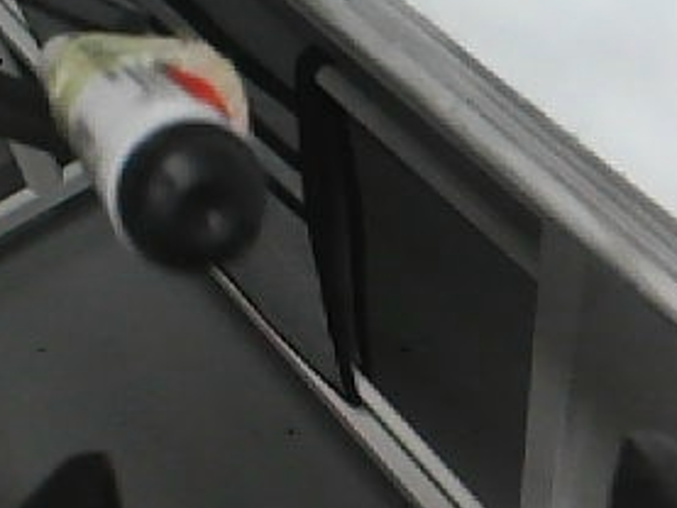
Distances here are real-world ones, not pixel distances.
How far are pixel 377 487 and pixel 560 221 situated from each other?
0.953m

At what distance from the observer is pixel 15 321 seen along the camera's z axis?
1375 millimetres

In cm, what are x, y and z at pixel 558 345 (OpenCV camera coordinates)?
(7.9, 3.3, 42.6)

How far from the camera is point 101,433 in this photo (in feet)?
4.190

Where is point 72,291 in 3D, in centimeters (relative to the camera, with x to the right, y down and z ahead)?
(-30.7, 4.3, 139.3)

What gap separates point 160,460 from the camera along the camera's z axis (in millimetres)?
1253

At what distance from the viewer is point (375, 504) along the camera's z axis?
47.31 inches

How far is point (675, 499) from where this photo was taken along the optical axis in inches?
3.85

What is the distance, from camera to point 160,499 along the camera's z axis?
1226 mm

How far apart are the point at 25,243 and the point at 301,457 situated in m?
0.448

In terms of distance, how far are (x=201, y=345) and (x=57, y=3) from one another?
3.809 feet

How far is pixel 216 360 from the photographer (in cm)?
132.0

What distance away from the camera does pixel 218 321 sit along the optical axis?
4.435 feet

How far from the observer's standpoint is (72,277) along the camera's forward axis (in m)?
1.406

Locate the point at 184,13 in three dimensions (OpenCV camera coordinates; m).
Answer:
(-0.075, -0.117, 0.581)

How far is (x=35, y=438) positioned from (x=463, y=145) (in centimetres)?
105.1
